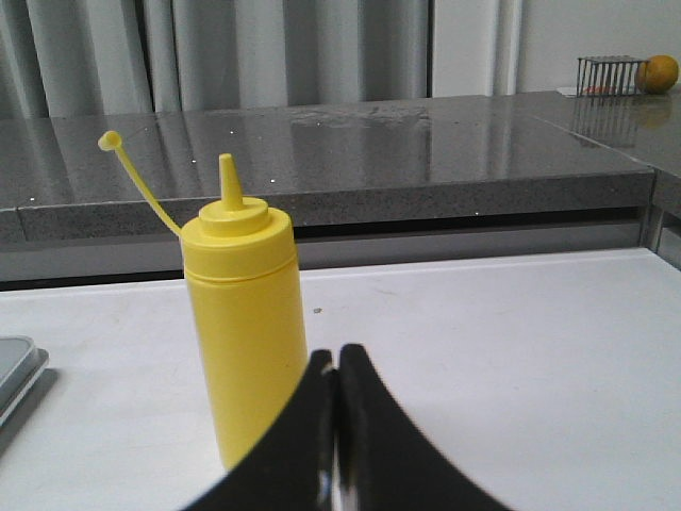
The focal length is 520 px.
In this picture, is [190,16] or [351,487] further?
[190,16]

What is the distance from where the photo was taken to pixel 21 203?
57.2 cm

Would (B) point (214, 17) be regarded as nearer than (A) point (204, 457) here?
No

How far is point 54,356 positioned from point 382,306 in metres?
0.303

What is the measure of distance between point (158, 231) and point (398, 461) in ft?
1.809

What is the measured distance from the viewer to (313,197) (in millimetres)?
577

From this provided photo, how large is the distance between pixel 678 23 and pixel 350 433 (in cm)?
133.7

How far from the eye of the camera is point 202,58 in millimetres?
1092

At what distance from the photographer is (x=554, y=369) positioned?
415 mm

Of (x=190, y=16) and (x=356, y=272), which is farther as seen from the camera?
(x=190, y=16)

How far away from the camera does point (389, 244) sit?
61.0 cm

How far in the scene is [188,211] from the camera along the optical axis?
576mm

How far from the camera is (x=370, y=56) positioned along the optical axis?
3.635 feet

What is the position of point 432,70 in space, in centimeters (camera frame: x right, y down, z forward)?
(20.1, -36.3, 110.8)

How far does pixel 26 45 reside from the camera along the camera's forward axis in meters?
1.058

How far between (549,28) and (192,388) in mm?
1033

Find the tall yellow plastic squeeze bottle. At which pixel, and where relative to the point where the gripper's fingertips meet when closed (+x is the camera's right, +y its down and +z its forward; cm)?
[243,331], offset (-5.6, 1.8, 17.8)

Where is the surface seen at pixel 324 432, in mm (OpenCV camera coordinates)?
(-2, 29, 80)
